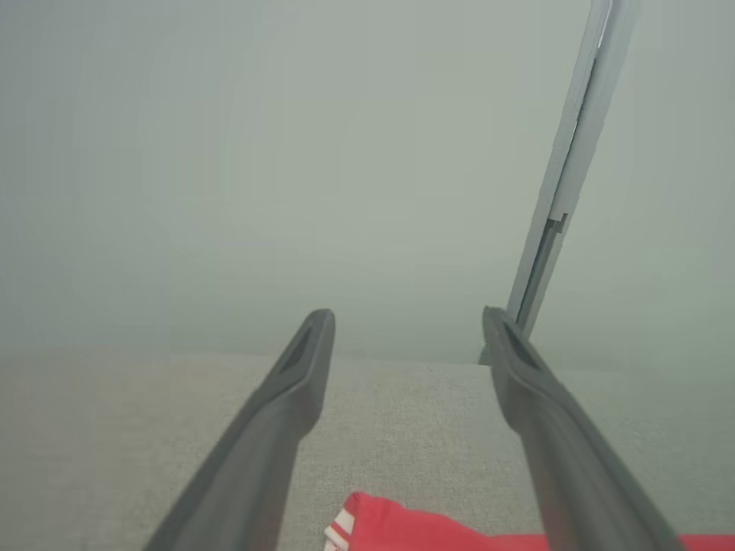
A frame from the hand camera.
please estimate depth for point (544,307)
In inches, please. Just the number.
27.4
For point (713,344) and point (330,125), which is farther from the camera?
point (713,344)
Find a grey post and give the pixel.
(568,168)
